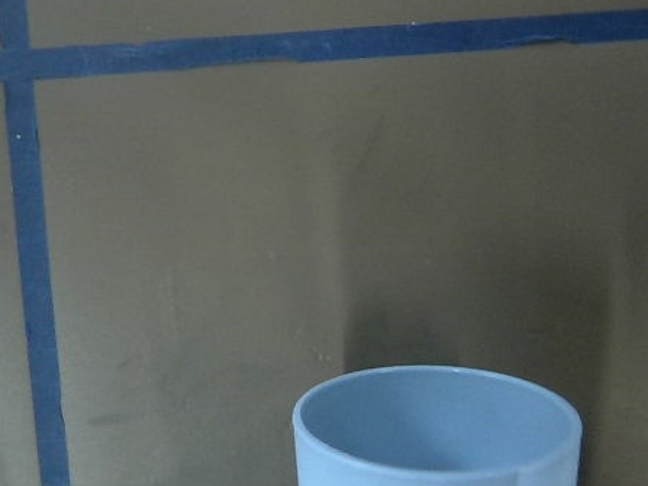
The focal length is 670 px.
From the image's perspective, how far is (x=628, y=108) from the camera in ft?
0.731

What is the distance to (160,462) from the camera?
224 mm

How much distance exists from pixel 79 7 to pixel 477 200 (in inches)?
5.60

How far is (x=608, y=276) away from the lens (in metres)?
0.225

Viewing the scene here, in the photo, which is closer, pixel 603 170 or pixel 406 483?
pixel 406 483

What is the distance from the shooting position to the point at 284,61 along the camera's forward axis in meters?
0.219

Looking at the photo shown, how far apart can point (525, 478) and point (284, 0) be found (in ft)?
0.518

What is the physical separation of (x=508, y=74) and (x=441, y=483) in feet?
0.440

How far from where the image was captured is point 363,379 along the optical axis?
214 millimetres

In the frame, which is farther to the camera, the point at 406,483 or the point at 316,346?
the point at 316,346

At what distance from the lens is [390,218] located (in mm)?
222

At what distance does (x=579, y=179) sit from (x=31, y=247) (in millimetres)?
181

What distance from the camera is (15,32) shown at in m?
0.216

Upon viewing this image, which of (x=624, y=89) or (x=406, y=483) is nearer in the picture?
(x=406, y=483)

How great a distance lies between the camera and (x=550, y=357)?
22.6 centimetres

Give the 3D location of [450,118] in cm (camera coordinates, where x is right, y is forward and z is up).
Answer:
(4.1, 22.1, 4.0)

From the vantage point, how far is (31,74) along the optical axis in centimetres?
21.7

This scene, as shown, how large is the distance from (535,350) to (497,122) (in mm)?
76

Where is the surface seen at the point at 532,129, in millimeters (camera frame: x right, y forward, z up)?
(68, 222, 37)

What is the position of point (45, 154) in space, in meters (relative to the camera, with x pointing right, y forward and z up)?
(-0.090, 0.218, 0.029)

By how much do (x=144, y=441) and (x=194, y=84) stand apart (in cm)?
11.9
